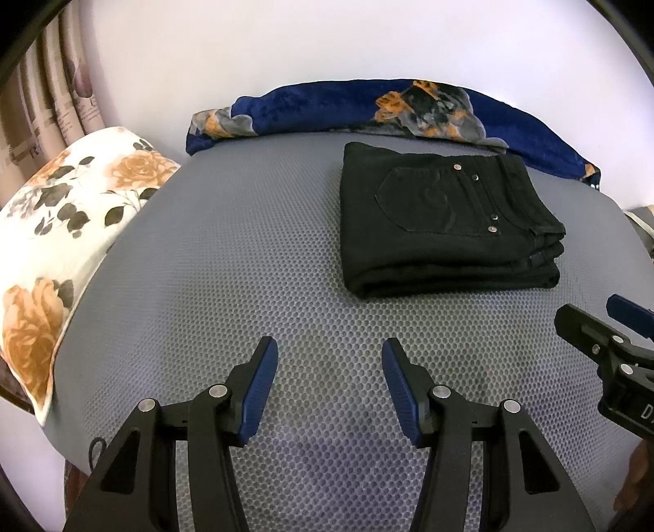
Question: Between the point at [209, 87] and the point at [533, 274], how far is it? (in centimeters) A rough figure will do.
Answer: 76

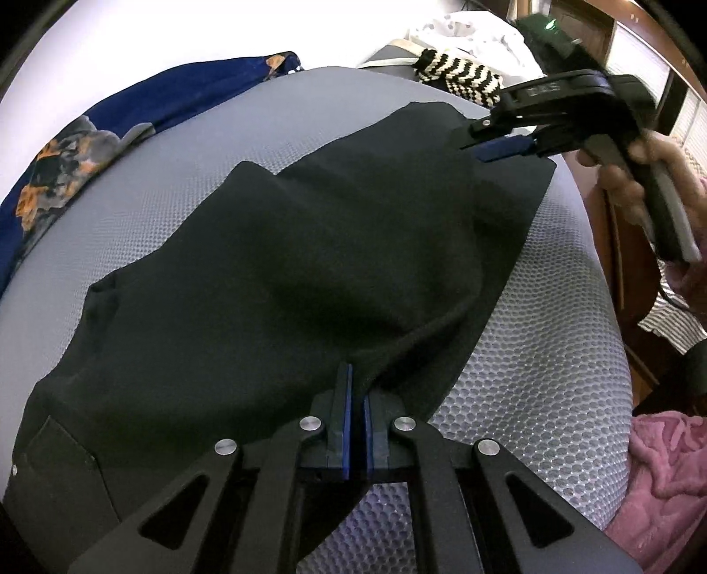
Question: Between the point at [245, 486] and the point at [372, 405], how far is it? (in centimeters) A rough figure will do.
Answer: 5

